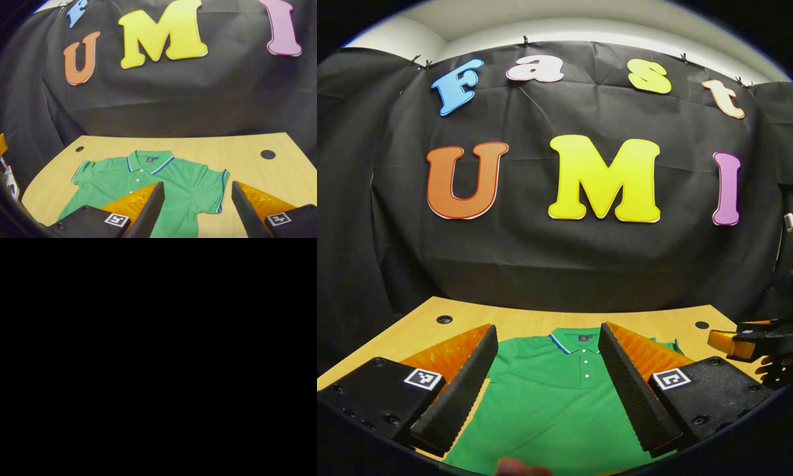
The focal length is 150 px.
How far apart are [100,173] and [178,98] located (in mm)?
427

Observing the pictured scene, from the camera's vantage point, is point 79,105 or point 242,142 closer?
point 242,142

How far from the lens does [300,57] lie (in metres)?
0.27

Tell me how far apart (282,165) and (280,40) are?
490mm

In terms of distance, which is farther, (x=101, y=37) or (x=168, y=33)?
(x=101, y=37)

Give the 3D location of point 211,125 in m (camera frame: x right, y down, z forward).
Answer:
(0.208, 0.028, 0.537)

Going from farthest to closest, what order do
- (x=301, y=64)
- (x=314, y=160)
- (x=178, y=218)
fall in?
(x=314, y=160) → (x=301, y=64) → (x=178, y=218)

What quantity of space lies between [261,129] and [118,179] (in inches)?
22.93

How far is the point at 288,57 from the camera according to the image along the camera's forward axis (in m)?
0.30

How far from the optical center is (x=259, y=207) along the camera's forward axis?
0.06m

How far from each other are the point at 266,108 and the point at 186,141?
0.36 meters

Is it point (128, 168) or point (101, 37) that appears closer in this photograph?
point (128, 168)

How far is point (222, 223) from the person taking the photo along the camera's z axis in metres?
0.20

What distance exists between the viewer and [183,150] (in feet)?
1.69

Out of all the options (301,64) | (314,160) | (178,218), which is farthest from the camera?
(314,160)

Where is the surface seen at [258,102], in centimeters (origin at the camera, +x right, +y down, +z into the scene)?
(36.0, -7.1, 42.7)

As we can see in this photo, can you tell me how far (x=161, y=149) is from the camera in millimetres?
551

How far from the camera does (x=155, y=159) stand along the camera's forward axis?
1.615ft

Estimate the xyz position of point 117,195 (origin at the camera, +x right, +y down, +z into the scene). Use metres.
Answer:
(-0.137, 0.243, 0.349)

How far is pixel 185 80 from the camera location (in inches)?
19.35

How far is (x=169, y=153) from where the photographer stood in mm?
498

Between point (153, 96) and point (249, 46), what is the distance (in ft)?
1.36

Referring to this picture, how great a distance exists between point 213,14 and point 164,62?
0.905 feet
